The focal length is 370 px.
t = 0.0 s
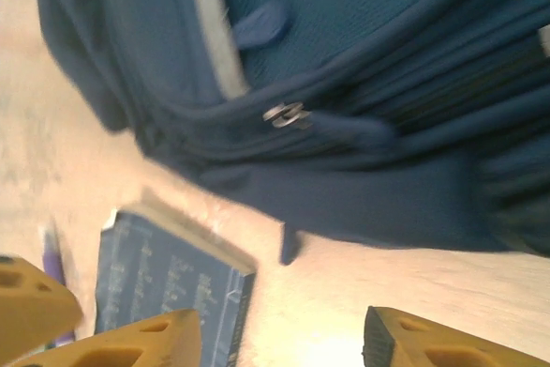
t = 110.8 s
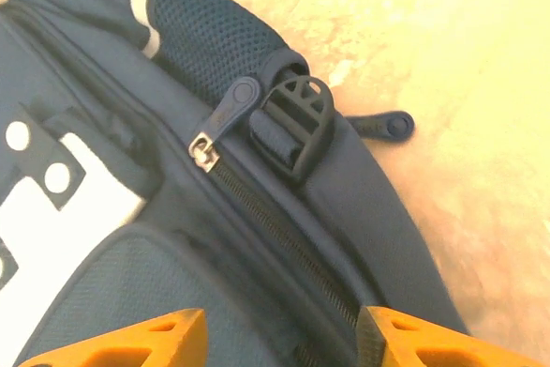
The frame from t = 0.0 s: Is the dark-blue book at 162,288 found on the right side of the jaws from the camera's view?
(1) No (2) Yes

(1)

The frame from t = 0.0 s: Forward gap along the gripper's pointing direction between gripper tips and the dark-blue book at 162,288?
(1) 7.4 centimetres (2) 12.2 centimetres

(2)

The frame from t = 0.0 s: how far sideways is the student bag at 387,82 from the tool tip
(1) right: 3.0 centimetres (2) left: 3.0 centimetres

(1)

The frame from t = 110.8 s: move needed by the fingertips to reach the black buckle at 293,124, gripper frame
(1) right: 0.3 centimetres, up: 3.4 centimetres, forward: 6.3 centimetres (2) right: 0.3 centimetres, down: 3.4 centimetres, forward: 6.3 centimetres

(1)

